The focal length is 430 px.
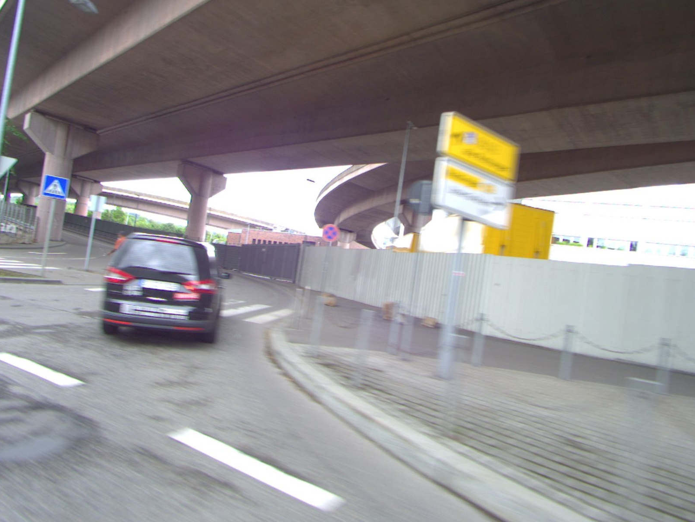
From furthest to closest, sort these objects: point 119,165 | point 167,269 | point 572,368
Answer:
point 119,165
point 572,368
point 167,269

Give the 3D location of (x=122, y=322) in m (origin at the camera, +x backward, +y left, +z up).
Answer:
(-6.07, 3.25, -0.86)

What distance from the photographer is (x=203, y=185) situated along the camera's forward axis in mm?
46193

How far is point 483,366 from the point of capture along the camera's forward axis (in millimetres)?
7650

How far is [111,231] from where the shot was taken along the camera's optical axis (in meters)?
59.0

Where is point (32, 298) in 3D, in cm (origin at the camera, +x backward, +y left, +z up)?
(-924, 696, -80)

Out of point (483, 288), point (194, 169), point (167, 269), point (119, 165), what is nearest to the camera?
point (167, 269)

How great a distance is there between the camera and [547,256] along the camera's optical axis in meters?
15.6

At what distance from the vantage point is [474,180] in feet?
21.0

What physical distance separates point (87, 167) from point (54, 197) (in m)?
63.0

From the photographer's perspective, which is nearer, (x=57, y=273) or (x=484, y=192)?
(x=484, y=192)

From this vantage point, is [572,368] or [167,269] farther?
[572,368]

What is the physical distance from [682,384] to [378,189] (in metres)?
44.1

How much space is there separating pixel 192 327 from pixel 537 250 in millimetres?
12959

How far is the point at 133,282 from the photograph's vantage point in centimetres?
620

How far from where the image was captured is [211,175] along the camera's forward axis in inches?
1842

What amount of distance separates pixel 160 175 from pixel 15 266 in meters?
44.8

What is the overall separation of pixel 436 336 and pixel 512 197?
19.4ft

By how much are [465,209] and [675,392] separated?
5468 mm

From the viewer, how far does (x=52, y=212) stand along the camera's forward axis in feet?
117

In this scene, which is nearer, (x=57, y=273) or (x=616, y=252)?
(x=57, y=273)

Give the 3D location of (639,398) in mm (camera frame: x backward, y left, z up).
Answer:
(-6651, -4455, -2027)

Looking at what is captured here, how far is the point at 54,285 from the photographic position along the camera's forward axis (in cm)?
1170
